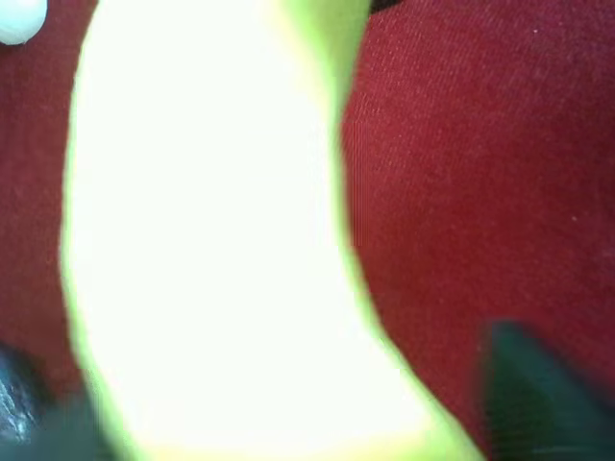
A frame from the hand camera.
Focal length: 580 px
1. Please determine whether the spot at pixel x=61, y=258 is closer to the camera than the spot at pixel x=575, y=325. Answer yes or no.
no
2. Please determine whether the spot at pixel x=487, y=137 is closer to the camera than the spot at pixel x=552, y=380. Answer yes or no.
no
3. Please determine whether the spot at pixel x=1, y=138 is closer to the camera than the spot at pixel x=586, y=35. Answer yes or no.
no
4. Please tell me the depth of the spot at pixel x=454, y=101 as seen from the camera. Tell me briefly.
The spot at pixel x=454, y=101 lies at roughly 33.6 cm from the camera.
